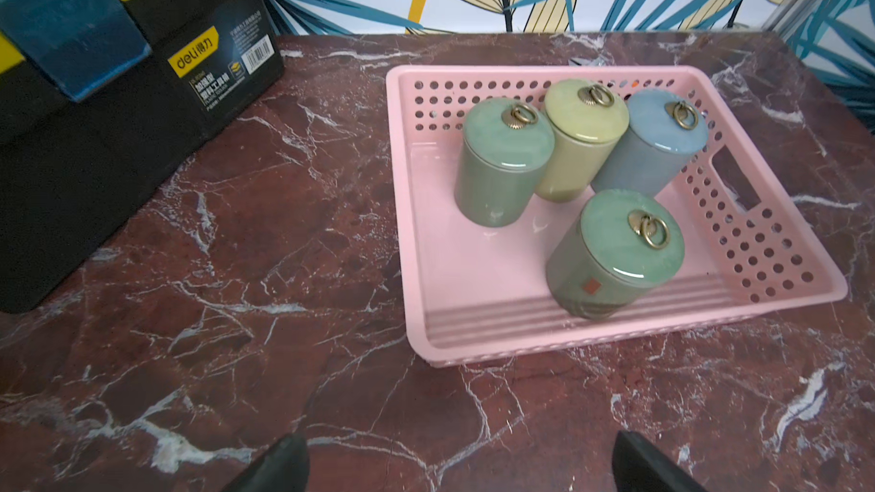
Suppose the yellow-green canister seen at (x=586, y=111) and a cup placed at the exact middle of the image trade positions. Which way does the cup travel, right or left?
Right
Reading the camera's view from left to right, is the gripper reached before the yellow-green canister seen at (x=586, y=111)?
Yes
